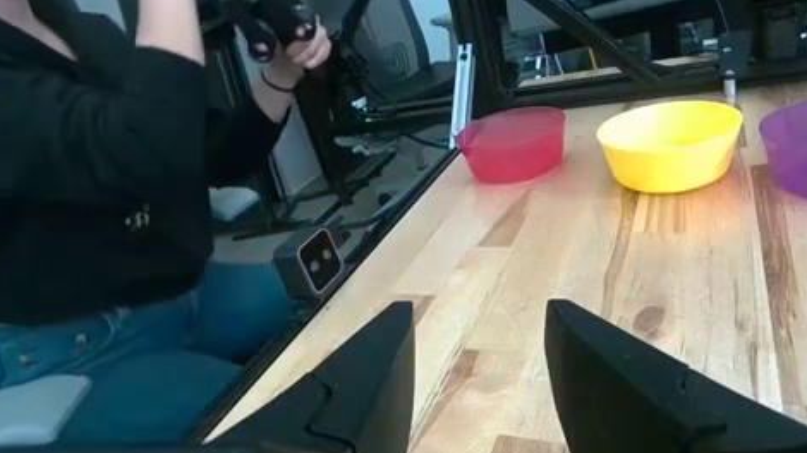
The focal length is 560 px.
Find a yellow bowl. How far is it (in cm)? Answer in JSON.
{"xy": [689, 157], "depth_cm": 44.9}
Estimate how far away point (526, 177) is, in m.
0.58
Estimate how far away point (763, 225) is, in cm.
40.4
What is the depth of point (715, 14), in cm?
105.5
